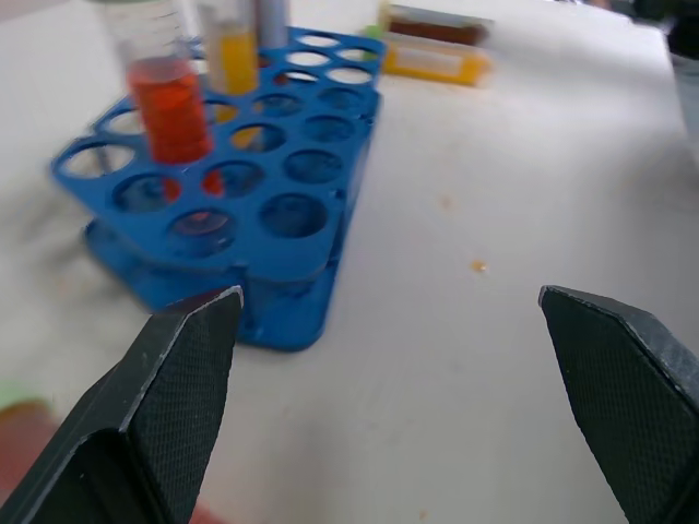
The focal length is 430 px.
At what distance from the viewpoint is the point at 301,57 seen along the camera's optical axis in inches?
11.93

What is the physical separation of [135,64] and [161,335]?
0.454 feet

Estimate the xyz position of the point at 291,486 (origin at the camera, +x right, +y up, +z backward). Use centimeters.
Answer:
(-1.9, -7.6, -14.3)

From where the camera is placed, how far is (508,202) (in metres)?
0.265

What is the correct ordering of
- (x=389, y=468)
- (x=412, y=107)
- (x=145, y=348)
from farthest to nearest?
(x=412, y=107)
(x=389, y=468)
(x=145, y=348)

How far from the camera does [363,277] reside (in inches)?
8.37

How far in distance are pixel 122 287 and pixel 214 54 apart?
130mm

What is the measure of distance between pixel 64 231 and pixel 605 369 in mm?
236

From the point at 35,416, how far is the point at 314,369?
9.4 centimetres

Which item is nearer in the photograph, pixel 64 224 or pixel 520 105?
pixel 64 224

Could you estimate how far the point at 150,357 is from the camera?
0.065m

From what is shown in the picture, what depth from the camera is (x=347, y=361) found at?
0.179 metres

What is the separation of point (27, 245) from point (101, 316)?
62 mm

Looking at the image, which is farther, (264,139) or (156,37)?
(264,139)

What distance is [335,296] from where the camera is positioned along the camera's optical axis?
203mm

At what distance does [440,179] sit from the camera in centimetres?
27.6

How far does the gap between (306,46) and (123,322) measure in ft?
0.728

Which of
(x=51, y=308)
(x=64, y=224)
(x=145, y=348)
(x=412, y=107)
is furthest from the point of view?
(x=412, y=107)

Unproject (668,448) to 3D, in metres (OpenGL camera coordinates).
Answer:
(0.046, -0.027, -0.061)

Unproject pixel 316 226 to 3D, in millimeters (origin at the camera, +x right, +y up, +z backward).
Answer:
(-14, 15, -183)

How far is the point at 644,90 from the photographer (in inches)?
15.95

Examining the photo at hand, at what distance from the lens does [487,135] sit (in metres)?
0.320

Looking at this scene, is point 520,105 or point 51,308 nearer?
point 51,308
